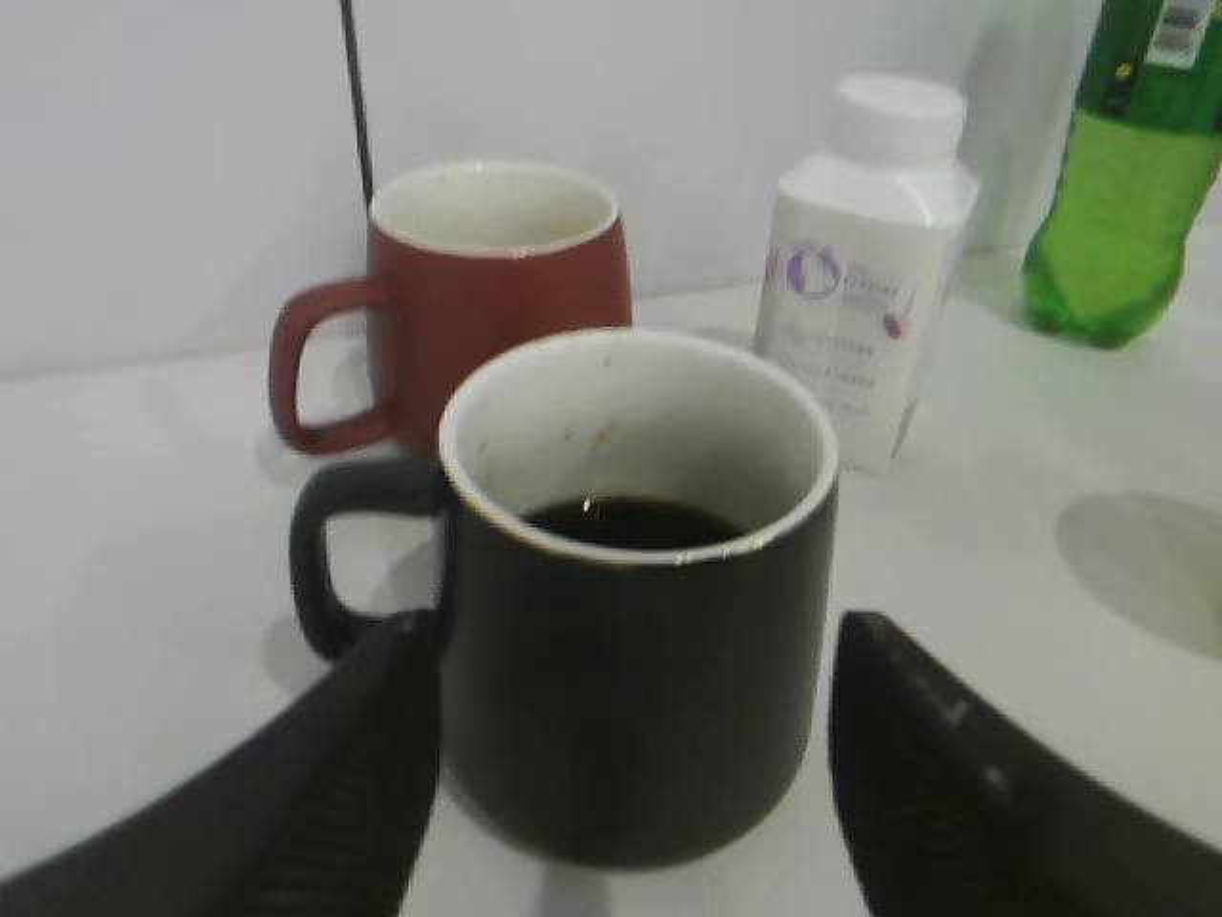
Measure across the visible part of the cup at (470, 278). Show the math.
True size ~ 12.6 cm
Opposite edges: (272, 408), (606, 189)
Size in pixels = sqrt((606 - 272)**2 + (408 - 189)**2) = 399 px
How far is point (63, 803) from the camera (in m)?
0.210
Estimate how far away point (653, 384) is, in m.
0.229
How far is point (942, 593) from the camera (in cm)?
27.5
